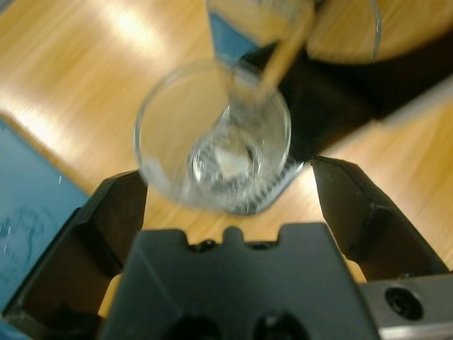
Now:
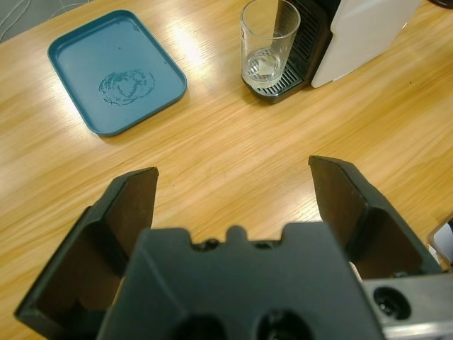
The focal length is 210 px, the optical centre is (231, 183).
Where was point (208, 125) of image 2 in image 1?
hidden
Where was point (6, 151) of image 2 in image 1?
out of view
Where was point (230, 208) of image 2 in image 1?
out of view
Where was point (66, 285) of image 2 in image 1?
on the gripper
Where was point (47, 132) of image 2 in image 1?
out of view
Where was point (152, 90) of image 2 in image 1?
hidden
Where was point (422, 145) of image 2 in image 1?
out of view
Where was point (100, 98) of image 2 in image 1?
out of view
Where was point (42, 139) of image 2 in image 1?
out of view
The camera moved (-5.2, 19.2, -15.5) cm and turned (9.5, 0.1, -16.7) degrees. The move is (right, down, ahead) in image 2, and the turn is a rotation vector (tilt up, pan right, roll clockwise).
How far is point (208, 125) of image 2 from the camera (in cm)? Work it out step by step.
Match in image 1: hidden, so can't triangulate
Depth by eye ≈ 33.2 cm
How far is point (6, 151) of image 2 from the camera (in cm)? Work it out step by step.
Match in image 1: out of view, so can't triangulate
Depth by eye ≈ 31.3 cm
